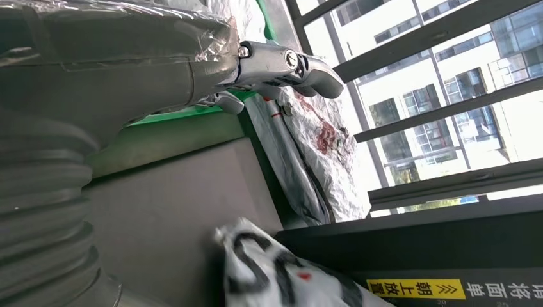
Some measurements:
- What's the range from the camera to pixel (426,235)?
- Roughly 28.1 cm.
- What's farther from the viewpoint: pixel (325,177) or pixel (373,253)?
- Pixel (325,177).
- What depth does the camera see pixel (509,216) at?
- Roughly 24.3 cm.
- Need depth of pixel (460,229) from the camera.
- Roughly 26.5 cm.
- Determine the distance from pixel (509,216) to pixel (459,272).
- Roughly 7.4 cm.
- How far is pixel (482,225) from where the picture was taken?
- Roughly 25.5 cm.
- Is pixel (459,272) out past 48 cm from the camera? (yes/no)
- No.
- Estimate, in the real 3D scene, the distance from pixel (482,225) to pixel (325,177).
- Roughly 25.7 cm.
